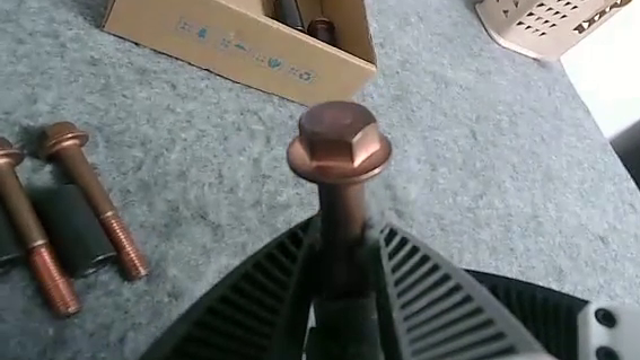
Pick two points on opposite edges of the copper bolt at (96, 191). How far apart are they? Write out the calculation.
Actual size: about 6.9 cm
Edge pixels: (51, 125), (147, 264)
Size in the image = sqrt((147 - 51)^2 + (264 - 125)^2) = 169 px
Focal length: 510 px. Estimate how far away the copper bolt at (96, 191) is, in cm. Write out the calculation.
Distance from the camera = focal length * actual size / size in the image = 510 * 6.9 / 169 = 20.8 cm
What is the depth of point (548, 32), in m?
0.62
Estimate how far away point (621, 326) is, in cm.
11.7
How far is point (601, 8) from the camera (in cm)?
60.9
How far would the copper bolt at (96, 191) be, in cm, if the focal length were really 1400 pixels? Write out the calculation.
Distance from the camera = focal length * actual size / size in the image = 1400 * 6.9 / 169 = 57.2 cm
